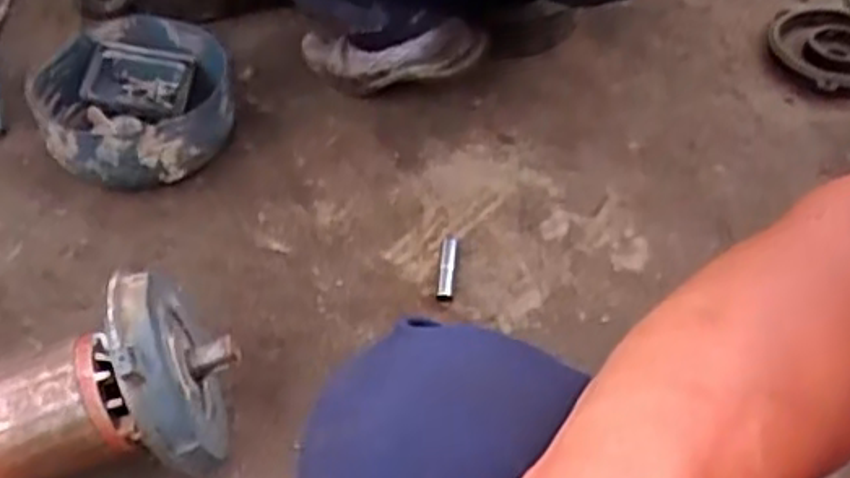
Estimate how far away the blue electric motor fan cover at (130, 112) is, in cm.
108.5
